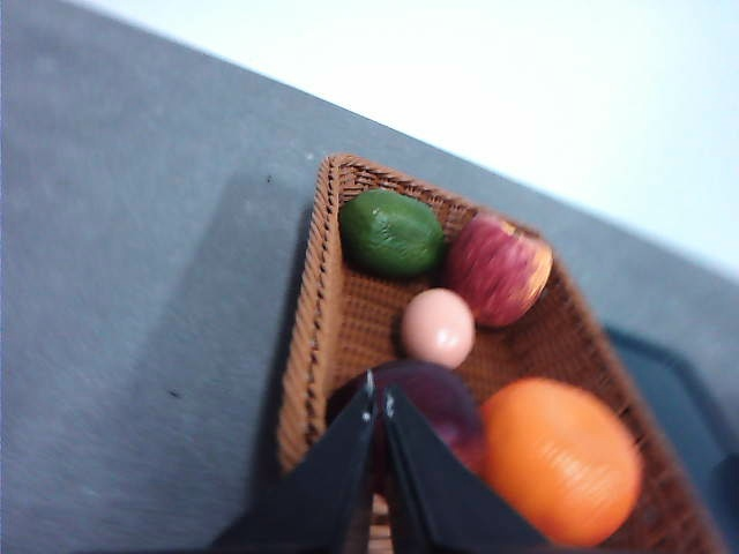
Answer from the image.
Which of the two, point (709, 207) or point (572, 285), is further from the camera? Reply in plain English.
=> Comparing how far point (709, 207) and point (572, 285) are from the camera, the farther is point (709, 207).
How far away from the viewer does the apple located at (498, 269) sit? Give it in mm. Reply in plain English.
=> In camera coordinates, the apple located at (498, 269) has a depth of 343 millimetres.
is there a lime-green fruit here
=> yes
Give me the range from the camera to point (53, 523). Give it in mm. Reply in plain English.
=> The distance between the lens and point (53, 523) is 181 millimetres.
